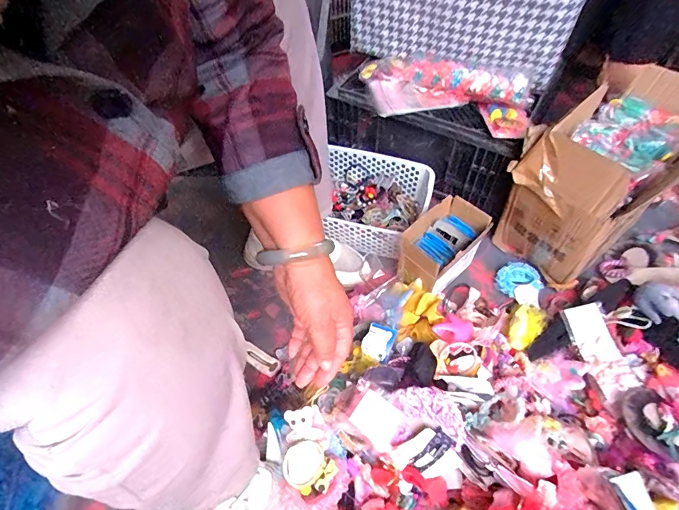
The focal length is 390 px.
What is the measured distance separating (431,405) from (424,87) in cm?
57.1

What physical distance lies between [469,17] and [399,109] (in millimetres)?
205

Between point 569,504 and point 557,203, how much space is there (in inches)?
15.75

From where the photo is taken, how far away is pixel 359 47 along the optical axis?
83.8 cm

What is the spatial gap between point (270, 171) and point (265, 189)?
0.057ft

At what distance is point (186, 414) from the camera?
219mm

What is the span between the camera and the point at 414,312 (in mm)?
597

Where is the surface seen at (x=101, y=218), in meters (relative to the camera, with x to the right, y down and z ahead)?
(-0.111, -0.017, 0.180)

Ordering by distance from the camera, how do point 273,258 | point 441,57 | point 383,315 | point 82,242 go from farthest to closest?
1. point 441,57
2. point 383,315
3. point 273,258
4. point 82,242

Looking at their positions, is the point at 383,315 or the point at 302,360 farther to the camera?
the point at 383,315

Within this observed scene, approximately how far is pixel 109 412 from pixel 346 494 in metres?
0.404

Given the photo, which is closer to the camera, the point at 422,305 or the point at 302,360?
the point at 302,360

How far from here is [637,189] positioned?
578 mm

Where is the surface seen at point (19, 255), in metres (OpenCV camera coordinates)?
(-0.122, 0.000, 0.148)

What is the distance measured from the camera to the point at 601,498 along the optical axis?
16.67 inches

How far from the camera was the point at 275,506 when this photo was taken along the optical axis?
480 millimetres

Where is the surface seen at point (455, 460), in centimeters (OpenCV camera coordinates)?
(13.8, 24.5, 46.3)

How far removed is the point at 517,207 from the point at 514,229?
57mm

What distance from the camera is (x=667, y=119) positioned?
64.2 cm

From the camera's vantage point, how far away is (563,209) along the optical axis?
1.940ft

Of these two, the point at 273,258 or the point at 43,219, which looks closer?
the point at 43,219

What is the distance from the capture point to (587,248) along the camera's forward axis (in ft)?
1.954

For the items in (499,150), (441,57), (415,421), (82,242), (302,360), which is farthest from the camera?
(441,57)
